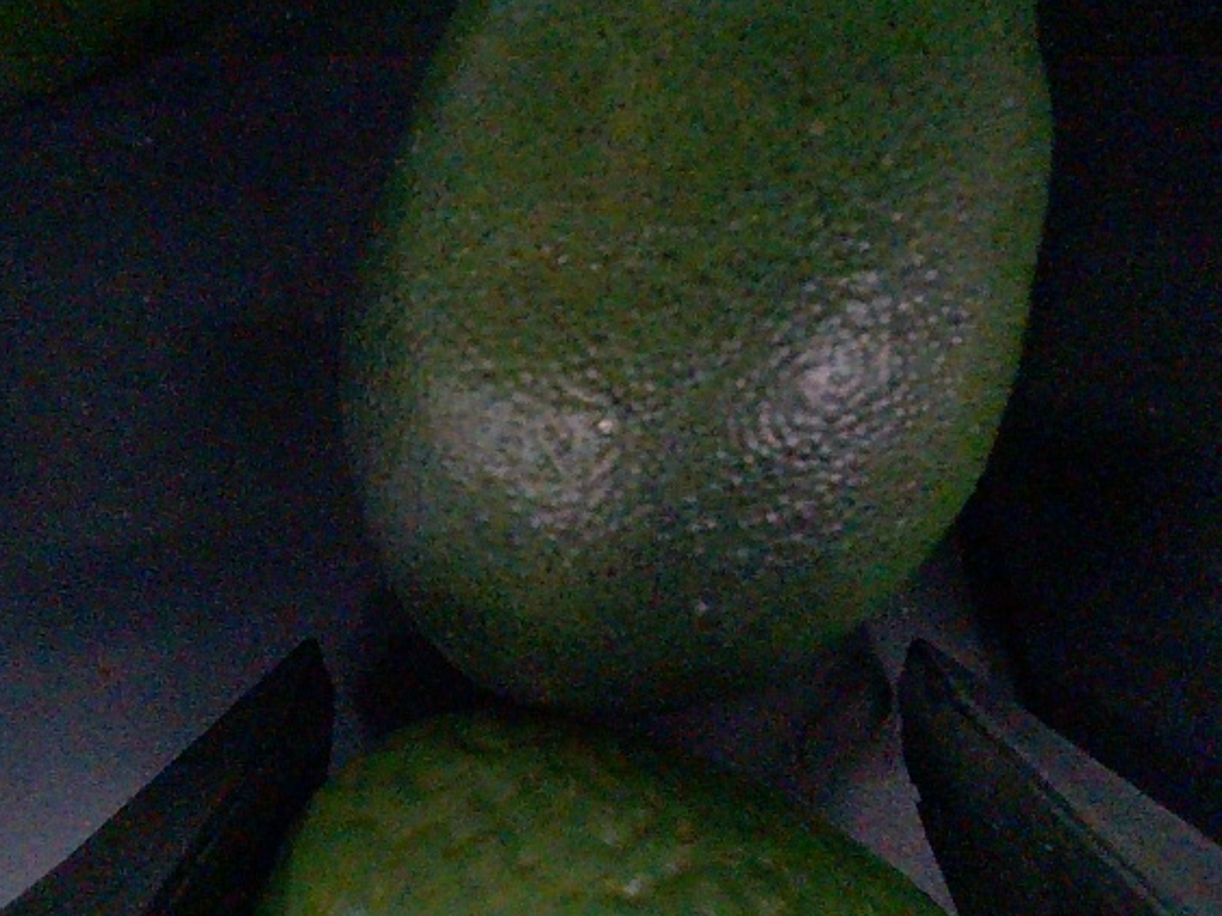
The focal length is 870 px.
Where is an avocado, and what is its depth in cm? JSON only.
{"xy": [689, 320], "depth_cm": 5.9}
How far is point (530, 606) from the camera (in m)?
0.065
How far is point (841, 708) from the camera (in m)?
0.104
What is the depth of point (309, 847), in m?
0.070
